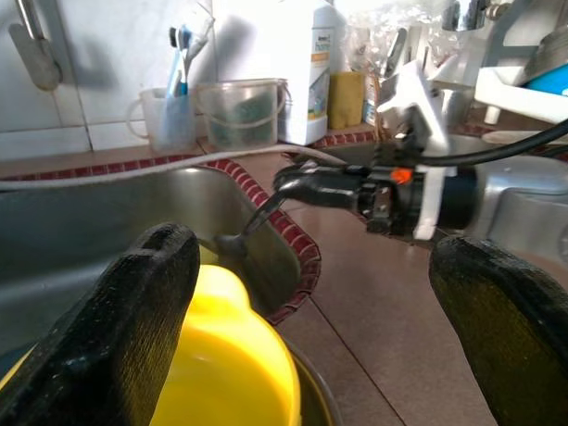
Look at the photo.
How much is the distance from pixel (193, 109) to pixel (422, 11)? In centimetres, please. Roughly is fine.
37
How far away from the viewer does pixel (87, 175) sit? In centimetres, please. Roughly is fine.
48
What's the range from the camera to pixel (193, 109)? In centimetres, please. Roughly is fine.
52
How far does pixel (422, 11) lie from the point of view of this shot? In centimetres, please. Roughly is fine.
55
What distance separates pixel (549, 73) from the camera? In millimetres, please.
635
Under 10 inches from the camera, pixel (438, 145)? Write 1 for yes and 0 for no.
1
